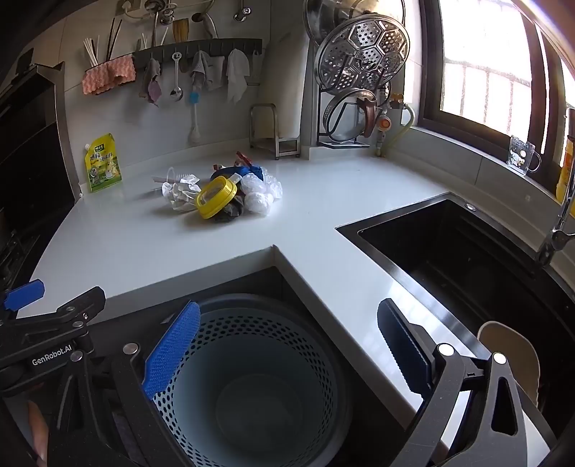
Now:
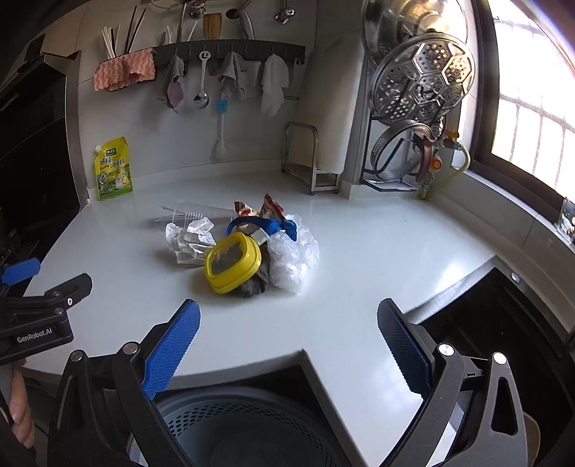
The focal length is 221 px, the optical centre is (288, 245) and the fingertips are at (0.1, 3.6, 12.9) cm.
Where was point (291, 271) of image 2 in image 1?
[259, 197]
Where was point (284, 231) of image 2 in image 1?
[253, 173]
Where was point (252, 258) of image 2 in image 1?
[229, 188]
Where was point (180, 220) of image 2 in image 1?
[173, 179]
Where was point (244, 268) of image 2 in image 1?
[224, 194]
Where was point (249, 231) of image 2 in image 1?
[226, 176]
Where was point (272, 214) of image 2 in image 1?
[242, 164]
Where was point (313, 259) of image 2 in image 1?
[277, 192]
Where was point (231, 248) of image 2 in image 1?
[214, 188]
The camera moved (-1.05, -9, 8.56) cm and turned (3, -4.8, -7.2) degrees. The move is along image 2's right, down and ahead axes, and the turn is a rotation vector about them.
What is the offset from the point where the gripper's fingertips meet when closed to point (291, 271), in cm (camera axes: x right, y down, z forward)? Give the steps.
In image 1: (259, 197)
Lens distortion: small
Corrected for the turn = (259, 197) rotated by (-3, 4.8, 7.2) degrees = (283, 207)
Disparity in y = 207 − 271 = -64 px
Pixels from centre = 207 − 245 = -38 px
Depth = (focal length × move down − pixels from centre × move ahead) / disparity = (221 × (-9) − (-38) × 8.56) / (-64) = (-1989 − (-325.28)) / (-64) = -1663.72 / (-64) = 26.0 cm
Right of the camera = (x − centre x) × depth / focal length = (291 − 288) × 26.0 / 221 = 0.4 cm
Down from the camera = (y − centre y) × depth / focal length = (271 − 245) × 26.0 / 221 = 3.1 cm
From the fingertips = (right, down, depth) − fingertips = (0.4, 3.1, 26.0) − (0.1, 3.6, 12.9) = (0.3, -0.5, 13.1) cm
Between the fingers? no
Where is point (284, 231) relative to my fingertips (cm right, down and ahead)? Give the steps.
In image 1: (253, 173)
Lens distortion: too large to triangulate
Depth ≈ 28.3 cm
Right of the camera = (x − centre x) × depth / focal length = (284 − 288) × 28.3 / 221 = -0.5 cm
Down from the camera = (y − centre y) × depth / focal length = (231 − 245) × 28.3 / 221 = -1.8 cm
From the fingertips = (right, down, depth) − fingertips = (-0.5, -1.8, 28.3) − (0.1, 3.6, 12.9) = (-0.6, -5.4, 15.4) cm
Between the fingers? no
